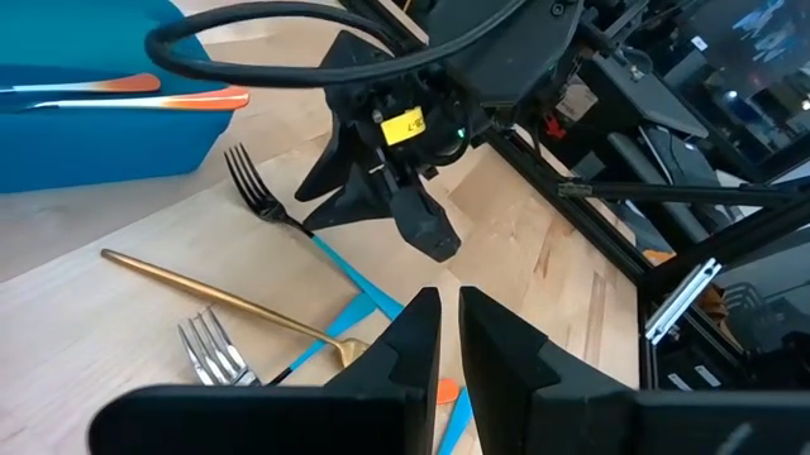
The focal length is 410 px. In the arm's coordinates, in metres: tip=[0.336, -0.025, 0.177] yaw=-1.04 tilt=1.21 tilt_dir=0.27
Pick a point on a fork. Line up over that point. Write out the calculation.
Fork: at (218, 362)
Spot straight below the gripper: below the image
Error right in the image: about -0.024 m
Error up in the image: about 0.051 m
Image right, in the arm's axes = (cos(yaw), sin(yaw)) = (cos(-1.04), sin(-1.04)) = (0.506, -0.862)
Image up, in the arm's axes = (-sin(yaw), cos(yaw)) = (0.862, 0.506)
Move = error right * image right + error up * image up = -0.024 * (0.506, -0.862) + 0.051 * (0.862, 0.506) = (0.032, 0.046) m
New position = tip + move = (0.336, -0.025) + (0.032, 0.046) = (0.368, 0.021) m
Length of the move = sqrt(0.032^2 + 0.046^2) = 0.056 m
Lined up to begin with (within 0.02 m)? 0.056 >= 0.02, so no
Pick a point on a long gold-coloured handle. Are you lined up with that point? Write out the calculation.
Long gold-coloured handle: at (156, 272)
Spot straight below the gripper: below the image
Error right in the image: about -0.077 m
Error up in the image: about 0.094 m
Image right, in the arm's axes = (cos(yaw), sin(yaw)) = (cos(-1.04), sin(-1.04)) = (0.506, -0.862)
Image up, in the arm's axes = (-sin(yaw), cos(yaw)) = (0.862, 0.506)
Move = error right * image right + error up * image up = -0.077 * (0.506, -0.862) + 0.094 * (0.862, 0.506) = (0.042, 0.114) m
New position = tip + move = (0.336, -0.025) + (0.042, 0.114) = (0.378, 0.089) m
Length of the move = sqrt(0.042^2 + 0.114^2) = 0.121 m
Lined up (within 0.02 m)? 0.121 >= 0.02, so no
